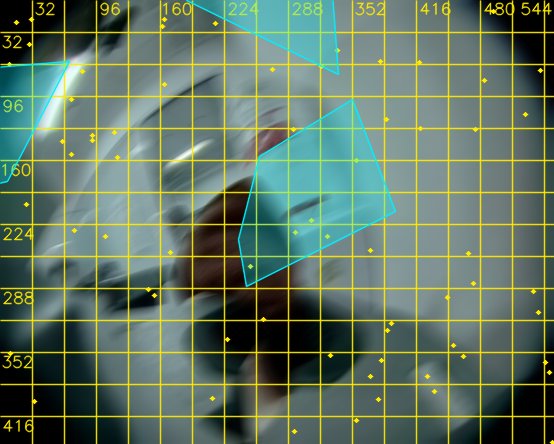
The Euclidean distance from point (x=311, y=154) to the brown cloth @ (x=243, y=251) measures 30.7 cm.
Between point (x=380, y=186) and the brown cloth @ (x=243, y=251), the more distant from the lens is point (x=380, y=186).
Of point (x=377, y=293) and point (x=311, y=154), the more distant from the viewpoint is point (x=377, y=293).
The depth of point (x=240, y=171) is 377.7 cm.
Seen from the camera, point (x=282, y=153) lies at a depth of 29.4 cm.
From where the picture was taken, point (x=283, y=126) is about 27.6 cm away.
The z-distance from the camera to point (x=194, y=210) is 383.7 cm.
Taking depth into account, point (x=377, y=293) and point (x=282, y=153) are 53.1 cm apart.
